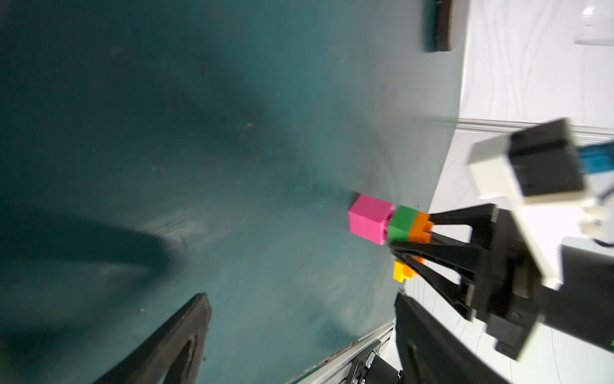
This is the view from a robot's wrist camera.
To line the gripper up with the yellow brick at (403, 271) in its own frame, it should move 0.106 meters to the right and 0.092 meters down.
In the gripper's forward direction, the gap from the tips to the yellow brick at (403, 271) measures 0.104 meters.
